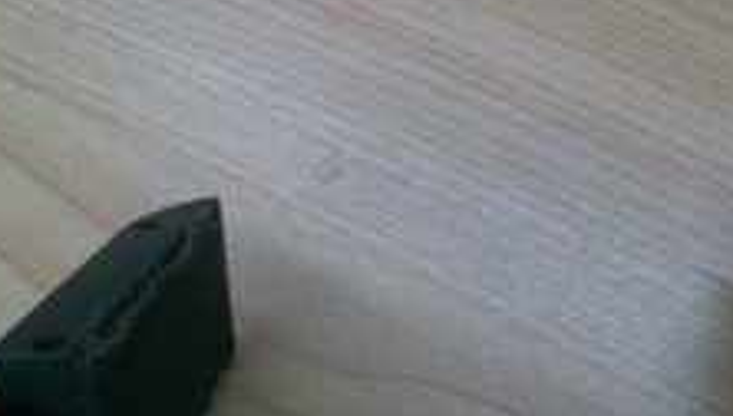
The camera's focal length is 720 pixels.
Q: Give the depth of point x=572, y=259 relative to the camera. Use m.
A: 0.107
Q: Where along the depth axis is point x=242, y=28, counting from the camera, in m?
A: 0.134
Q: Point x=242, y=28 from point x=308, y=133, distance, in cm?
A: 2.7
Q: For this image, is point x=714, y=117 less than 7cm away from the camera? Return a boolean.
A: false
